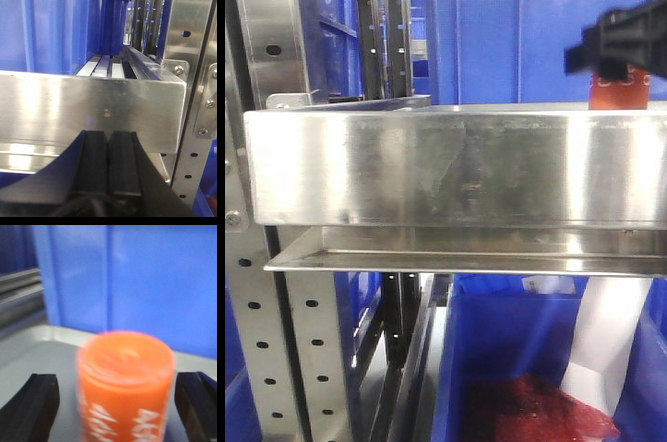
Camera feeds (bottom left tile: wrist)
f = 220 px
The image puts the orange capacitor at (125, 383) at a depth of ninety-five millimetres.
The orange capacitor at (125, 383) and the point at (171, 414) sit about one hundred one millimetres from each other.
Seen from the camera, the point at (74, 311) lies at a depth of two hundred seventy-two millimetres.
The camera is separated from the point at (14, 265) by five hundred seventy-eight millimetres.
